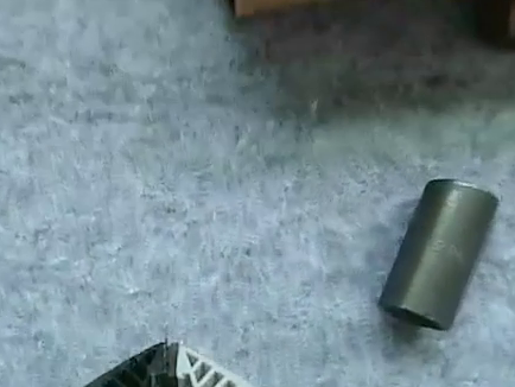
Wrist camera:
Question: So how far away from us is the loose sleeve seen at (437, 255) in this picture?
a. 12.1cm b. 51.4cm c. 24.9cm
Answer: a

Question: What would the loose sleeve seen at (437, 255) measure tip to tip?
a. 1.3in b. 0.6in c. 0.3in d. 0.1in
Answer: a

